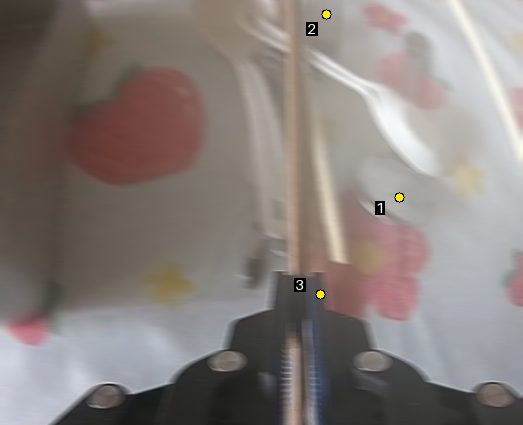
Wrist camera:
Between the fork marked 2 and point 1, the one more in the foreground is point 1.
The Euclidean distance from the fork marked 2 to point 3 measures 21.5 cm.
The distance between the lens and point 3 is 10.7 cm.
